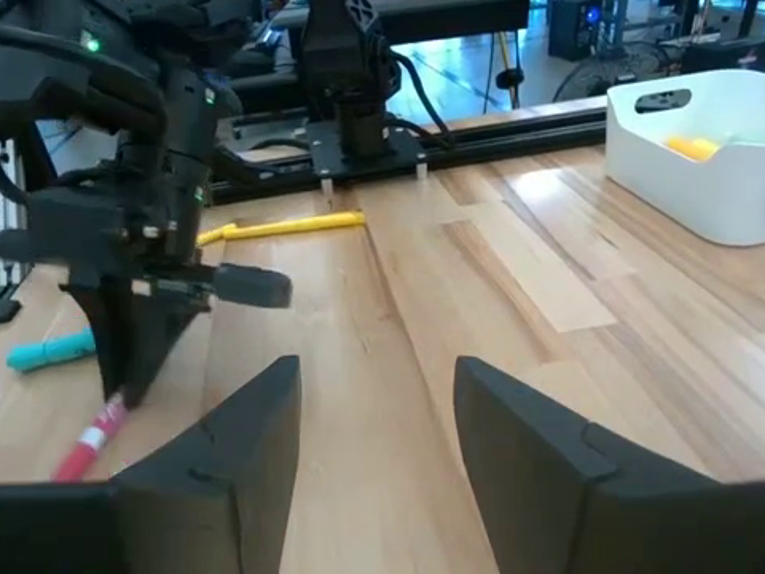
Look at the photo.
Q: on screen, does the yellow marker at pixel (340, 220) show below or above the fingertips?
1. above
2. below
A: 1
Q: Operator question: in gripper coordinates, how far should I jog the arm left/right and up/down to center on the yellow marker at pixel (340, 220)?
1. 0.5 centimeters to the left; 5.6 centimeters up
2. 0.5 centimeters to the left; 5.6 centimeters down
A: 2
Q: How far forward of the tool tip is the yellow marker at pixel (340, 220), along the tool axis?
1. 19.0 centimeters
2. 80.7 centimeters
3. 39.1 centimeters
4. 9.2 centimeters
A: 3
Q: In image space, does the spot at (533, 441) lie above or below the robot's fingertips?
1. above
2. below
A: 2
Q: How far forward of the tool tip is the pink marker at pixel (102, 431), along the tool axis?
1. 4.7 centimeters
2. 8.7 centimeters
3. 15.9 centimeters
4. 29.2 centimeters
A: 3
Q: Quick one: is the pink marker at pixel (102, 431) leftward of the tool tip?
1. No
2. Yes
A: 2
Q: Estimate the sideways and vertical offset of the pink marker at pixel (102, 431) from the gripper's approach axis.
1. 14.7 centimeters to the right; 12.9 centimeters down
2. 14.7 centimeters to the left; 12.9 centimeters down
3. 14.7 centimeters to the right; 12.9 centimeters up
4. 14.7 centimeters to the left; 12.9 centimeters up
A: 2
